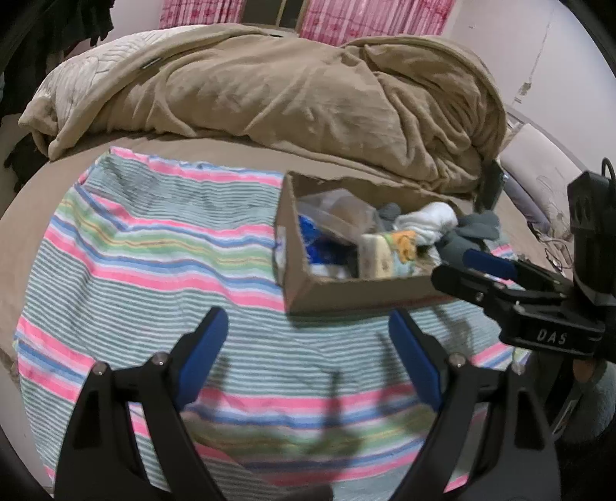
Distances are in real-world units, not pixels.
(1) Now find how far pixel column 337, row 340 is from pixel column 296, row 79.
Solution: Pixel column 296, row 79 and pixel column 337, row 340 are 433 millimetres apart.
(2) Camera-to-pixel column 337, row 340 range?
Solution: Along the camera's viewing axis, pixel column 337, row 340 is 197 millimetres out.
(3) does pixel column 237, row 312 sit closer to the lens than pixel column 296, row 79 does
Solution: yes
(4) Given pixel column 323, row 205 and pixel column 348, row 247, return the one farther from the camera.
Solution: Comparing pixel column 323, row 205 with pixel column 348, row 247, the object at greater depth is pixel column 348, row 247.
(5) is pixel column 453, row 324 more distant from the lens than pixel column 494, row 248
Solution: no
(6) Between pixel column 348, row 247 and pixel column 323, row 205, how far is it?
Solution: Taking depth into account, pixel column 323, row 205 and pixel column 348, row 247 are 57 millimetres apart.
